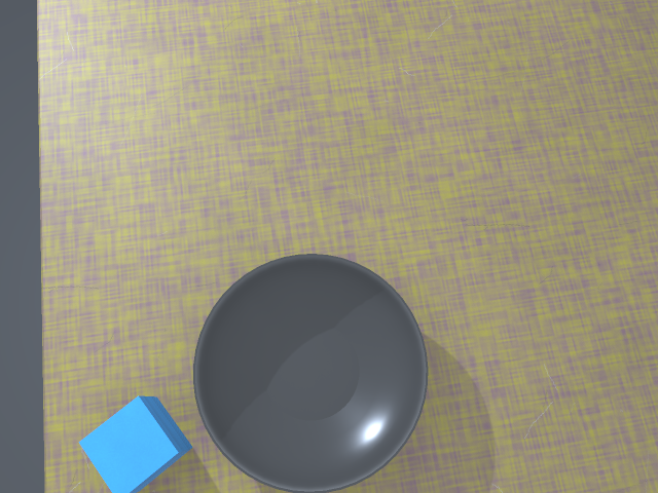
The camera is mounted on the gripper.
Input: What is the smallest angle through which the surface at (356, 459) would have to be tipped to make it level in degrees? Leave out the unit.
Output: 43
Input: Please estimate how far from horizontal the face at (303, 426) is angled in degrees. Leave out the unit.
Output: 22
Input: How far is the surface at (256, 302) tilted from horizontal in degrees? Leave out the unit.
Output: 35
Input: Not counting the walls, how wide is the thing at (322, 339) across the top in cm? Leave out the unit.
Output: 12.5
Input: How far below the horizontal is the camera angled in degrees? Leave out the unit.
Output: 74
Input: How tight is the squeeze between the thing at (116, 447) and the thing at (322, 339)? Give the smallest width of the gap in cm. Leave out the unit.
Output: 1.7
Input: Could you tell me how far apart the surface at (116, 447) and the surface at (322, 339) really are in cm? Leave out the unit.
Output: 12.6
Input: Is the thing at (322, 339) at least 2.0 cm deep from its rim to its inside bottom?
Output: yes
